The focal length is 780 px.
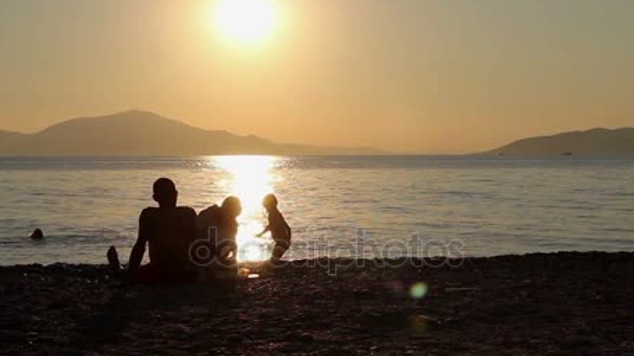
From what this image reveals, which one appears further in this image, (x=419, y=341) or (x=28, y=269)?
(x=28, y=269)

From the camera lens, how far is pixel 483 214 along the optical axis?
147ft

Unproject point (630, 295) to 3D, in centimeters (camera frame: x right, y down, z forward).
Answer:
(488, 183, 1213)

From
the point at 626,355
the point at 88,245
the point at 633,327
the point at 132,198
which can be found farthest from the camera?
the point at 132,198

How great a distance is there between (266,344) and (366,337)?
1234mm

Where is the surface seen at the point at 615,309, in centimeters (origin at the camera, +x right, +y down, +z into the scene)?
(417, 184, 1091)

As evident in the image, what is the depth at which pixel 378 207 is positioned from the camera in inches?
2106

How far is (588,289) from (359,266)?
5.31 m

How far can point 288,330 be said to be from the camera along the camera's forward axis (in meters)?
9.66

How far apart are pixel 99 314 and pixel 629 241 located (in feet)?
80.2

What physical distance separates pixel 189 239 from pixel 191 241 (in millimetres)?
107

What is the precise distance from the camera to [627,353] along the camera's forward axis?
8.13m

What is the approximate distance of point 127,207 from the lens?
5387cm

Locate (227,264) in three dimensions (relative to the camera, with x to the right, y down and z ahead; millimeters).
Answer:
(-1622, 1572, 14192)

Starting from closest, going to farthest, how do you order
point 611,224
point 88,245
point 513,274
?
1. point 513,274
2. point 88,245
3. point 611,224

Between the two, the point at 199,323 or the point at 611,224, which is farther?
the point at 611,224

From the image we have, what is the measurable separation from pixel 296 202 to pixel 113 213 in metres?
17.0

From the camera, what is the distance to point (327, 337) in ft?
30.3

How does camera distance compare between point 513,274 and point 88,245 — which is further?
point 88,245

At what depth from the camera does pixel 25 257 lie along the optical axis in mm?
26599

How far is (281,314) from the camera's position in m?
10.7

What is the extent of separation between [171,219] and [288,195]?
62174 millimetres

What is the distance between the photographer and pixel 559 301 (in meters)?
11.7
